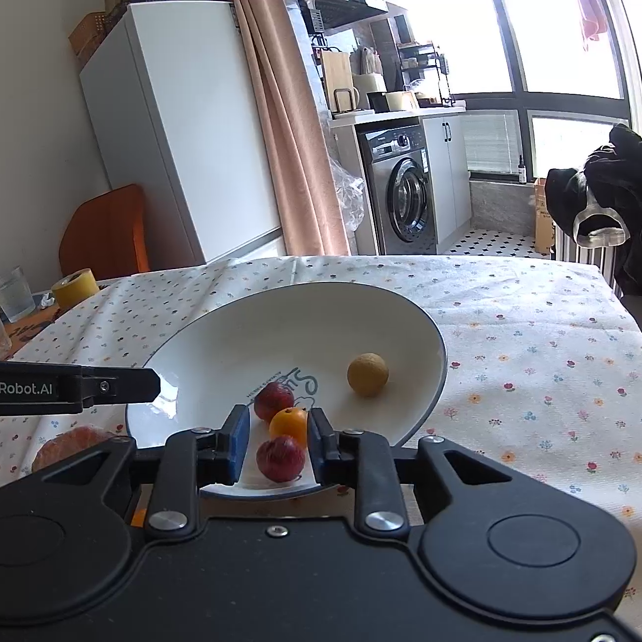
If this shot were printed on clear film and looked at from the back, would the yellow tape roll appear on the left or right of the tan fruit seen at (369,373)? right
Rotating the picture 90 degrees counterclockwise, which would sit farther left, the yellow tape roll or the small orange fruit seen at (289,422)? the yellow tape roll
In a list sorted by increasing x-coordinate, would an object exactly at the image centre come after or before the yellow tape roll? after
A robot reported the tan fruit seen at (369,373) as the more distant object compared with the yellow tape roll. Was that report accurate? no
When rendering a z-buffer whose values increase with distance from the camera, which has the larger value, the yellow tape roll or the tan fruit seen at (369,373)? the yellow tape roll
